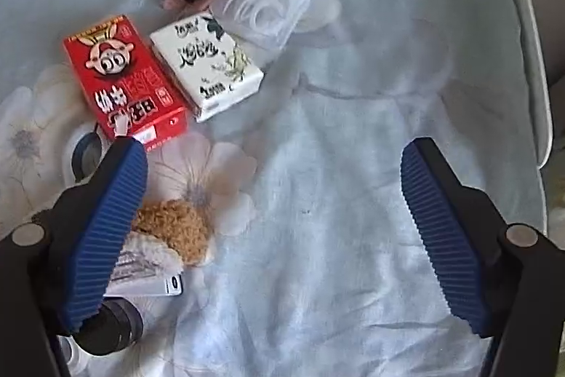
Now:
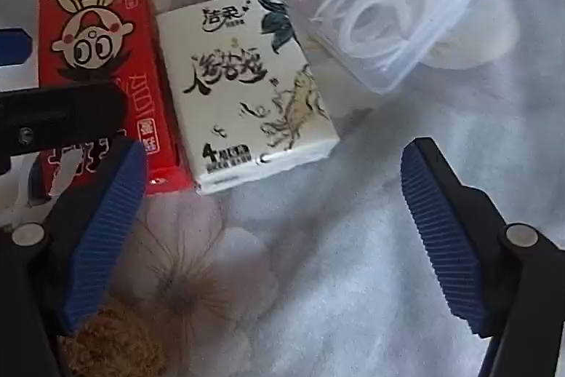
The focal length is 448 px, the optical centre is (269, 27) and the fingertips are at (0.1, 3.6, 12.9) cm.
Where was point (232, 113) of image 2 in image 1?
[208, 71]
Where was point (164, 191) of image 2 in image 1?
[172, 134]
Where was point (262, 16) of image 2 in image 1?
[206, 24]
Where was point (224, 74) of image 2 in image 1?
[197, 54]
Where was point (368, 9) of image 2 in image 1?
[260, 10]
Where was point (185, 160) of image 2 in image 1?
[190, 99]
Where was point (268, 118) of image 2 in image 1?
[227, 69]
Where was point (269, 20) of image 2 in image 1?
[210, 25]
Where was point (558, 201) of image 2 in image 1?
[383, 79]
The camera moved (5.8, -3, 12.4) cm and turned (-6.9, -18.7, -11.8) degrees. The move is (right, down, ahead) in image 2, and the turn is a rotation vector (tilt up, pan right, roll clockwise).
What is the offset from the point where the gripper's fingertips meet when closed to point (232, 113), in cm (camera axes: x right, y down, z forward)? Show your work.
Match in image 1: (208, 71)
Lens distortion: small
Corrected for the turn = (208, 71) rotated by (6.9, 18.7, 11.8) degrees = (353, 19)
Disparity in x = 353 - 232 = 121 px
Pixels from centre = 353 - 269 = 84 px
Depth = (focal length × move right - pixels from centre × move ahead) / disparity = (448 × 5.8 - 84 × 12.4) / 121 = (2598.4 - 1041.6) / 121 = 1556.8 / 121 = 12.9 cm
Right of the camera = (x - centre x) × depth / focal length = (232 - 269) × 12.9 / 448 = -1.1 cm
Down from the camera = (y - centre y) × depth / focal length = (113 - 27) × 12.9 / 448 = 2.5 cm
From the fingertips = (right, down, depth) - fingertips = (-1.1, 2.5, 12.9) - (0.1, 3.6, 12.9) = (-1.2, -1.1, 0.0) cm
Between the fingers? maybe
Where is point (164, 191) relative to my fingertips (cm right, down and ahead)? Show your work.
Match in image 1: (172, 134)
Lens distortion: noticeable, but triangulation still works here
Corrected for the turn = (172, 134) rotated by (6.9, 18.7, 11.8) degrees = (306, 70)
Disparity in x = 306 - 164 = 142 px
Pixels from centre = 306 - 269 = 37 px
Depth = (focal length × move right - pixels from centre × move ahead) / disparity = (448 × 5.8 - 37 × 12.4) / 142 = (2598.4 - 458.8) / 142 = 2139.6 / 142 = 15.1 cm
Right of the camera ≈ -3.8 cm
Down from the camera ≈ 5.9 cm
From the fingertips = (right, down, depth) - fingertips = (-3.8, 5.9, 15.1) - (0.1, 3.6, 12.9) = (-3.9, 2.3, 2.2) cm
Between the fingers? no
